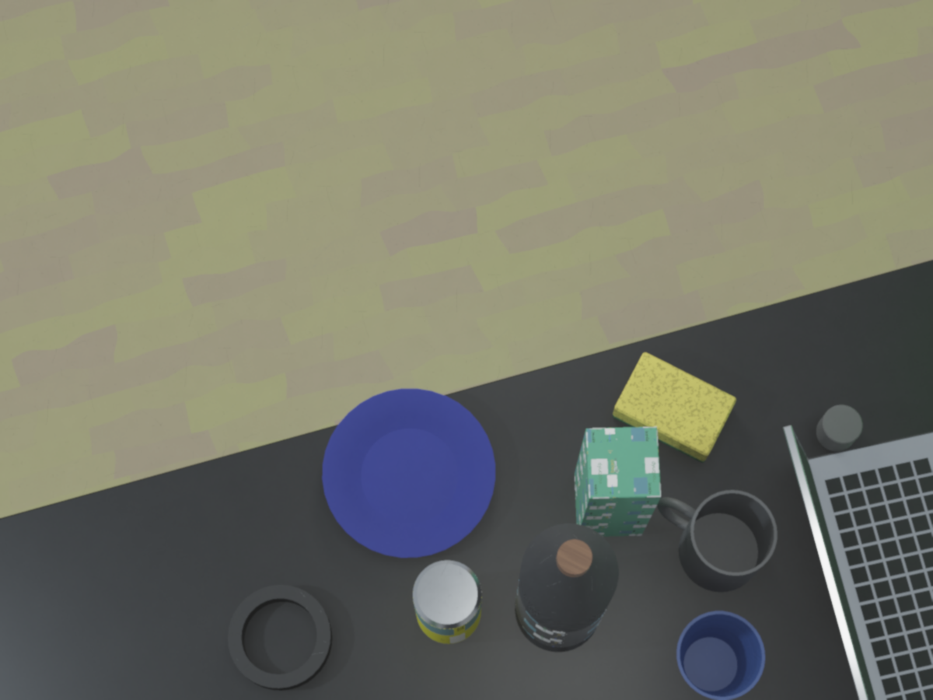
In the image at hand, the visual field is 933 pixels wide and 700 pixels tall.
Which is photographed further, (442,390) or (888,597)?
(442,390)

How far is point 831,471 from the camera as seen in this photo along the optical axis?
1.84m

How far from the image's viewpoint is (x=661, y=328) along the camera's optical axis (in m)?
2.85

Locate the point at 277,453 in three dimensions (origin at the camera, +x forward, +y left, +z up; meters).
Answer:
(1.858, 0.199, -0.109)

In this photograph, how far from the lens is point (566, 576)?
5.012 ft

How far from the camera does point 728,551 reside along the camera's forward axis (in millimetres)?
1823

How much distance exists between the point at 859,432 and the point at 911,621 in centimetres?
19.8

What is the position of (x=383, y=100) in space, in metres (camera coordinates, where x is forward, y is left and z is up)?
(2.966, 0.139, 0.417)

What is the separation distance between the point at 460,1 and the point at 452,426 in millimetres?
1344

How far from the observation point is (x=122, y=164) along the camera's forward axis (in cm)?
293.5

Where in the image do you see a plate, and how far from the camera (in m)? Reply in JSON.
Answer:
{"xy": [408, 473], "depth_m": 1.848}

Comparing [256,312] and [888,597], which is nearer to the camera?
[888,597]

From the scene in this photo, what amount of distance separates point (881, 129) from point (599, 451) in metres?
1.49

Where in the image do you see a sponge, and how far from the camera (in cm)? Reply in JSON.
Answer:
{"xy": [674, 407], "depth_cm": 183.4}

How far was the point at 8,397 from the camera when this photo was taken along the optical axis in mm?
2822

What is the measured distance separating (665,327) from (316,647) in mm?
1219

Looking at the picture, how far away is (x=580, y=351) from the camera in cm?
284.1

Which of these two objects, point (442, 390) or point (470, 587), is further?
point (442, 390)

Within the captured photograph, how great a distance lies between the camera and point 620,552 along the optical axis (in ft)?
6.00
